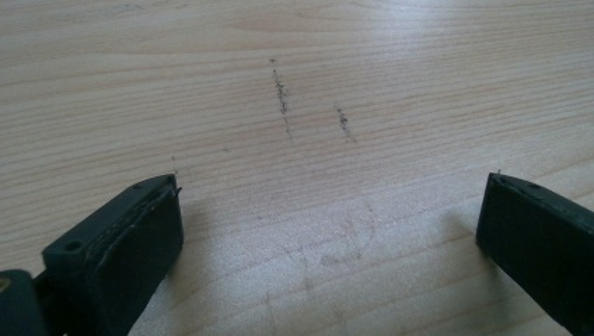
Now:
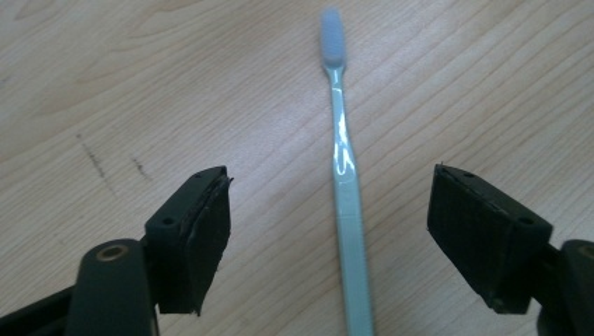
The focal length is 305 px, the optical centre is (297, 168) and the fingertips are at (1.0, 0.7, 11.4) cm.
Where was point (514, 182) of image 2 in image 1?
out of view
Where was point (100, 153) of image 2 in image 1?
[292, 86]
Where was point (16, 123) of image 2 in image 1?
[201, 25]
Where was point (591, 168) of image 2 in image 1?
out of view
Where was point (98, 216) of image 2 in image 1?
[253, 158]
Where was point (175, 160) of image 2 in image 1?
[402, 130]
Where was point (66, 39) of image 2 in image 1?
out of view
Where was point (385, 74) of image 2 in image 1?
out of view
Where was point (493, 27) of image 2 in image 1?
out of view
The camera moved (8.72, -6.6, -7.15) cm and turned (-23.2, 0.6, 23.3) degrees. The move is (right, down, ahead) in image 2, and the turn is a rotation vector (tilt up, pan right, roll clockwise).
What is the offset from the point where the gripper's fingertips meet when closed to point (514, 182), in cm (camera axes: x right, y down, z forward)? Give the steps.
Same point in image 1: out of view, so can't triangulate
Estimated depth ~ 15.0 cm
Right of the camera = (x - centre x) * depth / focal length = (514 - 297) * 15.0 / 305 = 10.7 cm
Down from the camera = (y - centre y) * depth / focal length = (182 - 168) * 15.0 / 305 = 0.7 cm
Offset = (right, down, depth) - fingertips = (10.7, 0.7, 15.0) - (1.0, 0.7, 11.4) = (9.7, 0.0, 3.6) cm
Between the fingers? no
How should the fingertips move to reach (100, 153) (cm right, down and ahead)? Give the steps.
Same point in image 1: (292, 86)
Lens distortion: small
With the camera's turn undone = (292, 86) rotated by (23.2, -0.6, -23.3) degrees = (219, -56)
Disparity in y = -56 - 153 = -209 px
Pixels from centre = -56 - 168 = -224 px
Depth = (focal length * move down - pixels from centre * move ahead) / disparity = (305 * (-6.6) - (-224) * (-7.15)) / (-209) = (-2013 - 1601.6) / (-209) = -3614.6 / (-209) = 17.3 cm
Right of the camera = (x - centre x) * depth / focal length = (100 - 297) * 17.3 / 305 = -11.2 cm
Down from the camera = (y - centre y) * depth / focal length = (153 - 168) * 17.3 / 305 = -0.9 cm
Offset = (right, down, depth) - fingertips = (-11.2, -0.9, 17.3) - (1.0, 0.7, 11.4) = (-12.2, -1.6, 5.9) cm
Between the fingers? no
